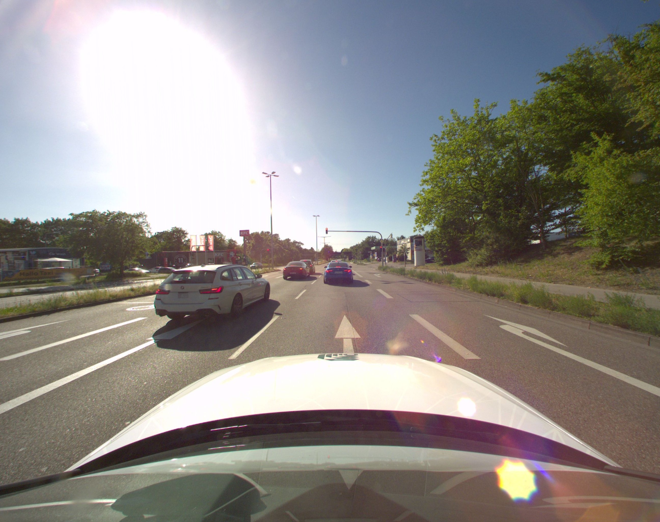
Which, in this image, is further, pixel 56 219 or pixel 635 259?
pixel 56 219

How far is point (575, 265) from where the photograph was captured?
1208cm

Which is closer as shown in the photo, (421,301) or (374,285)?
(421,301)

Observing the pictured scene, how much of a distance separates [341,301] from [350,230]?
27.2 m

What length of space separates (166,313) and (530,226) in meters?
22.7

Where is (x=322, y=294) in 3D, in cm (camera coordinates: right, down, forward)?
(-55, 153, 1085)

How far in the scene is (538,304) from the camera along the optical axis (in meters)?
6.92

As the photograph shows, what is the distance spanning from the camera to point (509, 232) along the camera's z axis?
1790 cm

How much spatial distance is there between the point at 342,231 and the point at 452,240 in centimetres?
1568

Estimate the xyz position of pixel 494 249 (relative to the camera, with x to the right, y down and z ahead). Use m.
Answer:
(11.69, -0.74, 18.06)

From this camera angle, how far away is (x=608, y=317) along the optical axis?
5048mm

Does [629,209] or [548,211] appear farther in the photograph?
[548,211]

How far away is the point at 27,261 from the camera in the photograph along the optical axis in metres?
31.9

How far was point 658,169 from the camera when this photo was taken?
30.6 feet

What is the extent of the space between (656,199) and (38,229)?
109540 mm

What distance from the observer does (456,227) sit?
2336cm

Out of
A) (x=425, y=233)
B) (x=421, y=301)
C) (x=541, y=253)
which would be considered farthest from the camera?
(x=425, y=233)

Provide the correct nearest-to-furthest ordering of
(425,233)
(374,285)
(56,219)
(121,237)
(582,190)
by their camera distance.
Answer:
(582,190) → (374,285) → (425,233) → (121,237) → (56,219)

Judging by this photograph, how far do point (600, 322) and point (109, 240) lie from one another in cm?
3864

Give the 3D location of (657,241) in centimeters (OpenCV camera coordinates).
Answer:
(1298, -71, 992)

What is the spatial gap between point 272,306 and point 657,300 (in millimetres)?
9647

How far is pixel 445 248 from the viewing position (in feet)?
80.4

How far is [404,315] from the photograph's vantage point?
685 centimetres
